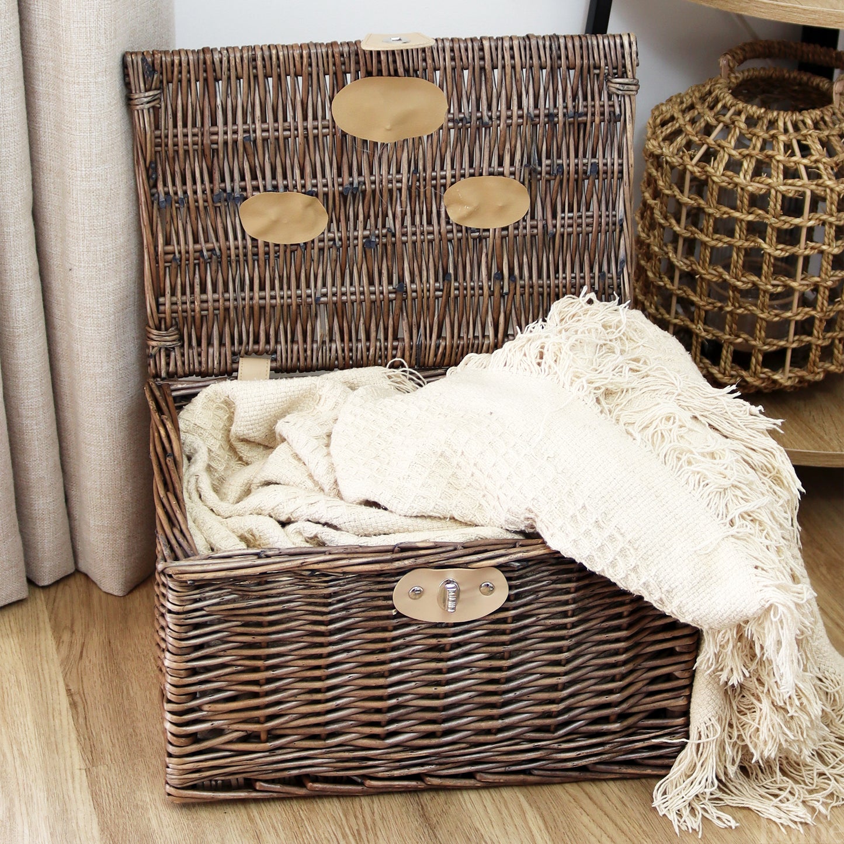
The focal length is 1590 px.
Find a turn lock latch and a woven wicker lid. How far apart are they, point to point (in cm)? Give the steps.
Turn lock latch: at (450, 593), depth ≈ 122.9 cm
Woven wicker lid: at (374, 200), depth ≈ 145.7 cm
Offset in the image plane ≈ 34.2 cm
Depth offset = 145.7 - 122.9 = 22.8 cm
Distance = √(offset in the image plane² + depth offset²) = √(34.2² + 22.8²) = 41.1 cm
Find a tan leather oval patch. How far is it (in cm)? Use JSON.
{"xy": [389, 108], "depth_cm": 142.5}
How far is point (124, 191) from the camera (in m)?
1.411
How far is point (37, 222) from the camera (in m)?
1.427
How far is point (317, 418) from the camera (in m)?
1.415
